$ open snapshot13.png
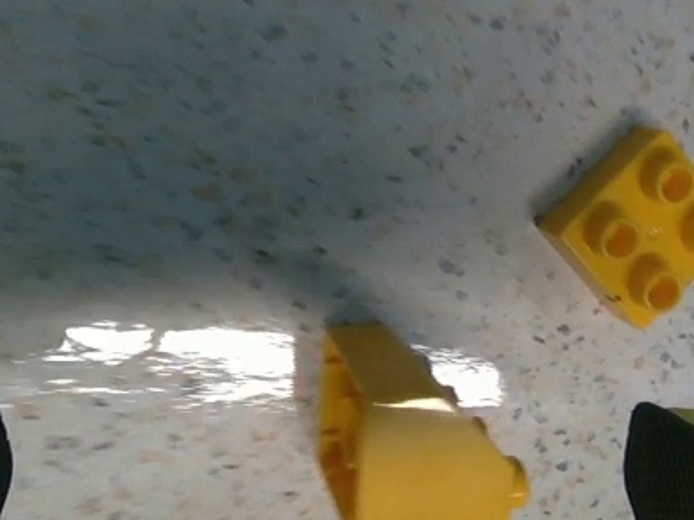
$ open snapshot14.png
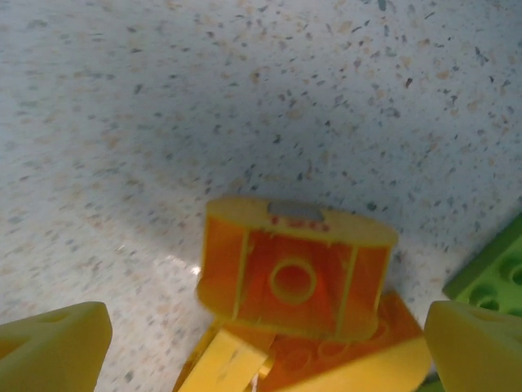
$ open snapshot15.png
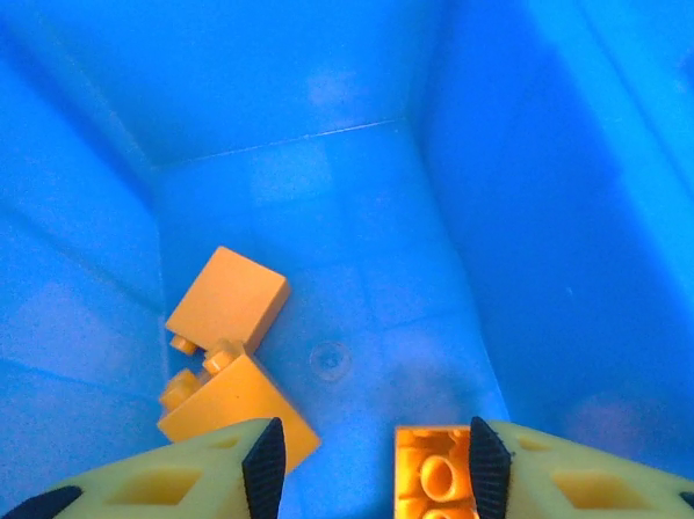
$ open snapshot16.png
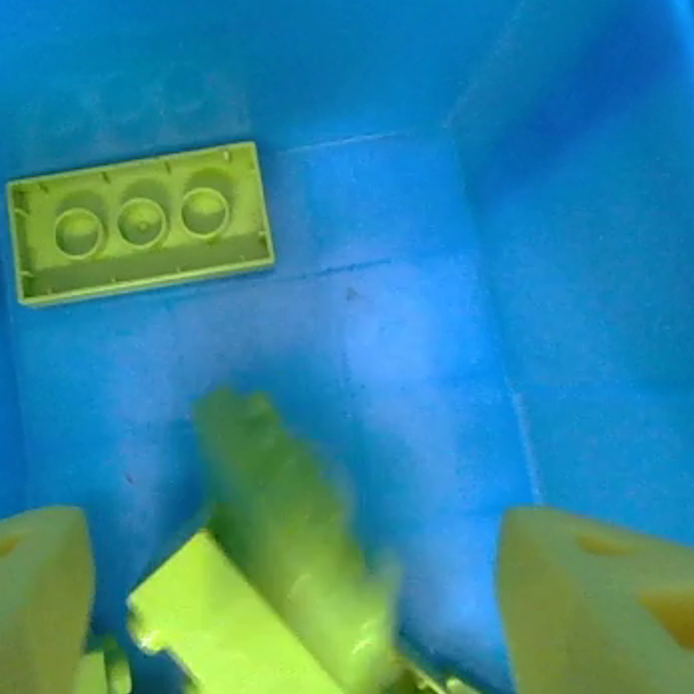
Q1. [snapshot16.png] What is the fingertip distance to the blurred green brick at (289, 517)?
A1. 2.5 in.

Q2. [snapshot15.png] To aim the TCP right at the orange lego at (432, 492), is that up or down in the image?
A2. Down.

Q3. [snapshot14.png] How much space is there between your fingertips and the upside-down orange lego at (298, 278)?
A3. 0.6 in.

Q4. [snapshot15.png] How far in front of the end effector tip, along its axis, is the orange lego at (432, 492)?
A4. 1.0 in.

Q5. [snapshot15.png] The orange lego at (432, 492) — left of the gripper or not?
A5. No.

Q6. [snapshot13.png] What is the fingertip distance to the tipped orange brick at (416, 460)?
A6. 1.3 in.

